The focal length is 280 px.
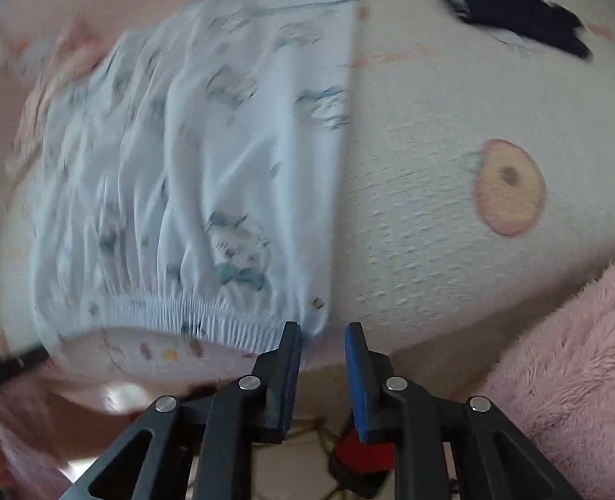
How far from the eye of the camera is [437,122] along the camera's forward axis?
0.407 feet

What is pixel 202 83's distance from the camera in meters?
0.143

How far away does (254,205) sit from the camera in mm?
133

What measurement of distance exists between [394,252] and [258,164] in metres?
0.080

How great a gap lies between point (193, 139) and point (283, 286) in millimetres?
100

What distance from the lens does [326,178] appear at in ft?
0.420

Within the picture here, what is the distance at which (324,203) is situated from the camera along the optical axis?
0.418 feet

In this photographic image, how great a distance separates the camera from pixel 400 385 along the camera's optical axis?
68 mm

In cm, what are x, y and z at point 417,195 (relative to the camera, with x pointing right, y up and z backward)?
(5.3, 2.7, -12.4)

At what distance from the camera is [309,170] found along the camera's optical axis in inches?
5.07

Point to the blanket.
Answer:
(456, 245)

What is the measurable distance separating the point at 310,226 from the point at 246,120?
0.235ft

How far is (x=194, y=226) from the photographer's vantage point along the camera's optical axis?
5.26 inches

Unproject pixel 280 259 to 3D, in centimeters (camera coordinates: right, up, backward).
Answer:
(-1.2, -0.5, -12.9)

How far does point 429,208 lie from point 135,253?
16.4cm

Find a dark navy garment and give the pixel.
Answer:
(519, 6)

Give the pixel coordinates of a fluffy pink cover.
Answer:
(591, 354)
